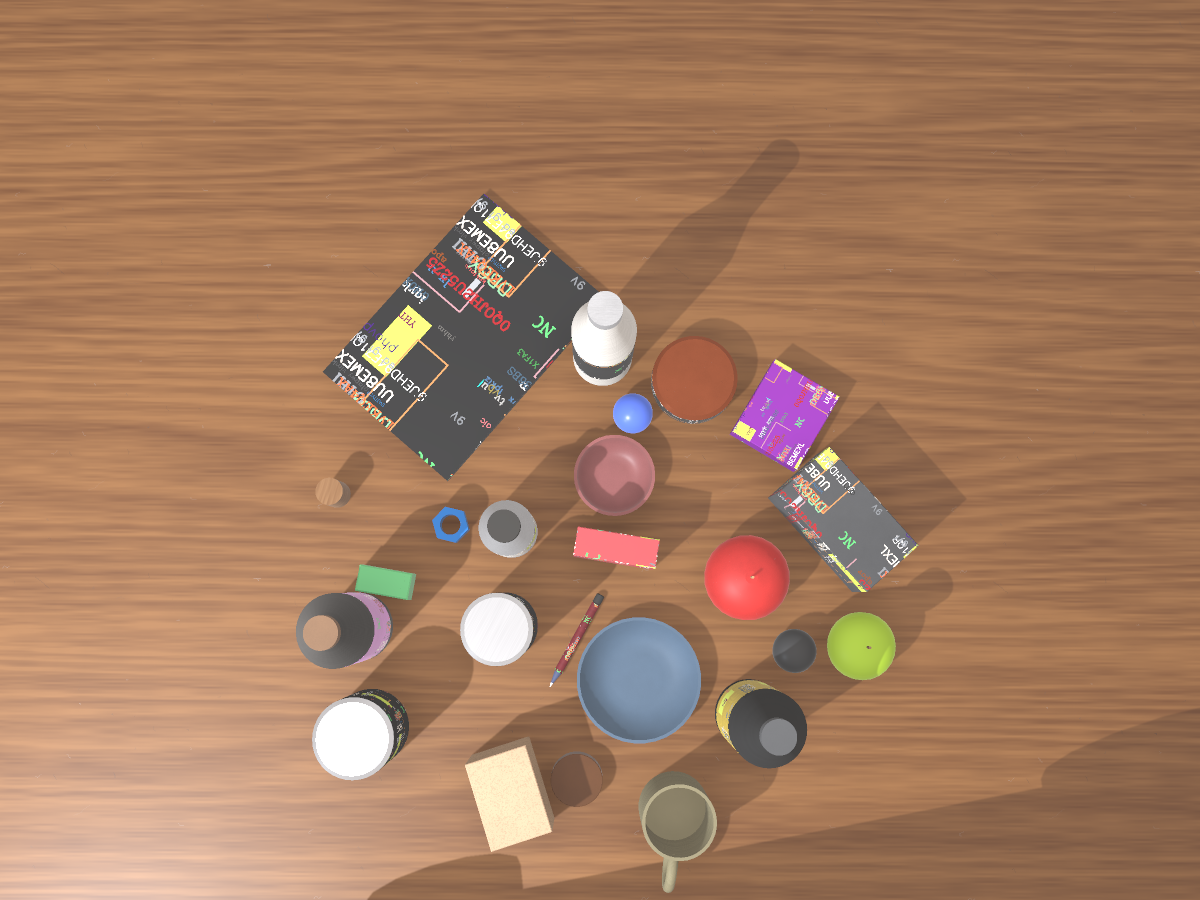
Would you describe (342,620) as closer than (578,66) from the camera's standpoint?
Yes

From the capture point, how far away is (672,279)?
1.34m

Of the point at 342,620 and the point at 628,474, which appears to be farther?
the point at 628,474

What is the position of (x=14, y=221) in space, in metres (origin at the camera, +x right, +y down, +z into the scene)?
(-0.601, -0.235, 1.343)

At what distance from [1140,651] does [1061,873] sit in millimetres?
232

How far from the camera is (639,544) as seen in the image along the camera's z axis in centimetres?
123.7

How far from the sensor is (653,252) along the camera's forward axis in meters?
1.34

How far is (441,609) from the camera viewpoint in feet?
4.28

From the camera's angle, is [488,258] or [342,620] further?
[488,258]

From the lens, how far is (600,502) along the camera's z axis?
1308 millimetres

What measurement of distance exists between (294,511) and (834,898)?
0.66 meters

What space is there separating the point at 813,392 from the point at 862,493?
120 millimetres

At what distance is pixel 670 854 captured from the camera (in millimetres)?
1205

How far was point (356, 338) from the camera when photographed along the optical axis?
132.3 cm

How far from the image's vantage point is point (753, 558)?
4.065 ft

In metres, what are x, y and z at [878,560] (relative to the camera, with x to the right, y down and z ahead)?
(0.264, 0.105, 1.239)

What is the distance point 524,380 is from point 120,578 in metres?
0.45
